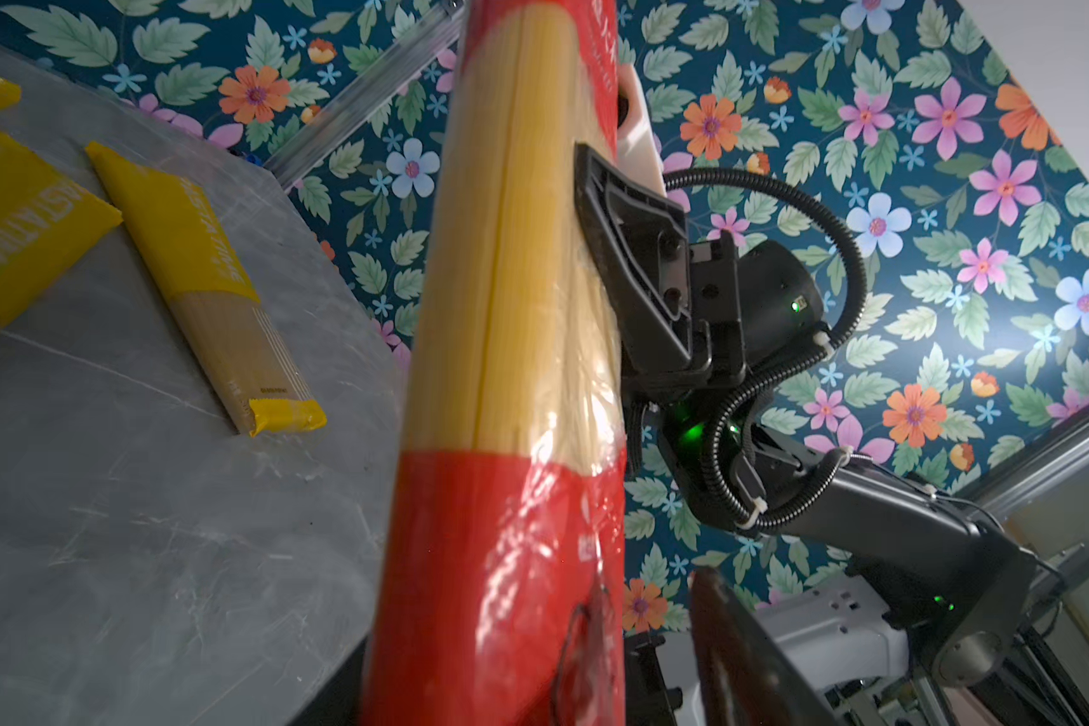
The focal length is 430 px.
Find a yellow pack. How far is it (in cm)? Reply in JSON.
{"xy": [171, 221], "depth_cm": 37.3}
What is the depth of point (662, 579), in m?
0.682
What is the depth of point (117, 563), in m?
0.227
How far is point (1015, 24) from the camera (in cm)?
59.3
